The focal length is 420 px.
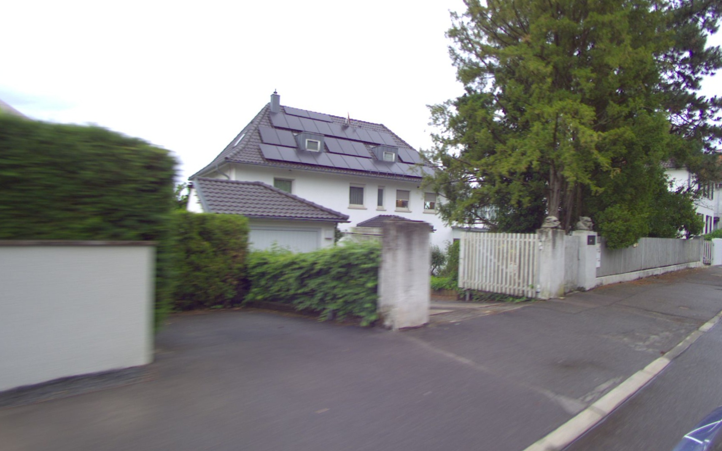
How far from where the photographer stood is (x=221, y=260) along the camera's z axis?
9.62 metres

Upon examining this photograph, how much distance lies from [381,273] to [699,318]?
6.02 metres

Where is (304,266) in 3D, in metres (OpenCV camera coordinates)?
(-1.05, 0.74, 7.82)

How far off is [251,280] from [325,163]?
46.1 feet

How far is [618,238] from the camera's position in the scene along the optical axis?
10.5 metres

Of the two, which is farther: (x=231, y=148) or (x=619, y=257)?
(x=231, y=148)

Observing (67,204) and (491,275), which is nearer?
(67,204)

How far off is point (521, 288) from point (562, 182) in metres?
5.41

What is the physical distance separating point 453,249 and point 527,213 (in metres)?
2.52

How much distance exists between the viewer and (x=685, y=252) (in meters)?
17.1

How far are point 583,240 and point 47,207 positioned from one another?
33.3 ft

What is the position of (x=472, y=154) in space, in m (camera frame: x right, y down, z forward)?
(3.23, -1.97, 12.14)

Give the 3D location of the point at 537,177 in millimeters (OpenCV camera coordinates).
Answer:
(5430, -1436, 12935)

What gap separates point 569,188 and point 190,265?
385 inches

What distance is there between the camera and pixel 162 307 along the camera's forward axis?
917 centimetres

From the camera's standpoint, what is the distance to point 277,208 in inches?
567

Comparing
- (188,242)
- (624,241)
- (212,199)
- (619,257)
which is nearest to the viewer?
(188,242)

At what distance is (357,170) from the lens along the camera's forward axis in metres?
24.5

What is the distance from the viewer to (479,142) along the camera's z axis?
12.3 m

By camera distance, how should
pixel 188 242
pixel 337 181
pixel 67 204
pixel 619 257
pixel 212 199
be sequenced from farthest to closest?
1. pixel 337 181
2. pixel 212 199
3. pixel 619 257
4. pixel 188 242
5. pixel 67 204

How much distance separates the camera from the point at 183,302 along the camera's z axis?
930 centimetres

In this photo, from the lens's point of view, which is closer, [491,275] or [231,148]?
[491,275]

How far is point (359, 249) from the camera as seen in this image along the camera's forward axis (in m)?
6.05
